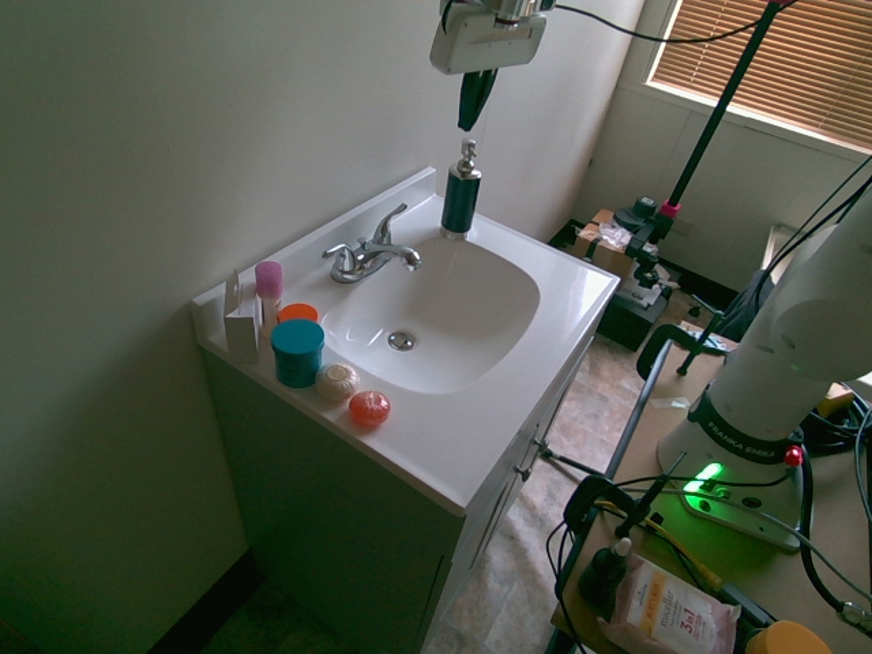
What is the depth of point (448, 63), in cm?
71.8
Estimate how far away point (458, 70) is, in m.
0.740
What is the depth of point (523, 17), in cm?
72.2
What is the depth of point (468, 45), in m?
0.721
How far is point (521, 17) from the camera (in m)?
0.718
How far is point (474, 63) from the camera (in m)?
0.752
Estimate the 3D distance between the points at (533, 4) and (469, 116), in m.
0.174
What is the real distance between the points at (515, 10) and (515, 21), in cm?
2.8
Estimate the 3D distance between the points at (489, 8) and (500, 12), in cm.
1.5
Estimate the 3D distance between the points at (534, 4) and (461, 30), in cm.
11.7
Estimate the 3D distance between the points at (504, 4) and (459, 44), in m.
0.075
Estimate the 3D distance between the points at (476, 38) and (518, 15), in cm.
6.2
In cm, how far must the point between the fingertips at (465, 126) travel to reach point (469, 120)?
2.2
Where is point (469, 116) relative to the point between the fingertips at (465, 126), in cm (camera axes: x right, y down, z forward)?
0.5, -0.5, -2.6
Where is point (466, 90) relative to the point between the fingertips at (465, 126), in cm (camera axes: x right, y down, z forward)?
-0.1, -3.5, -4.9
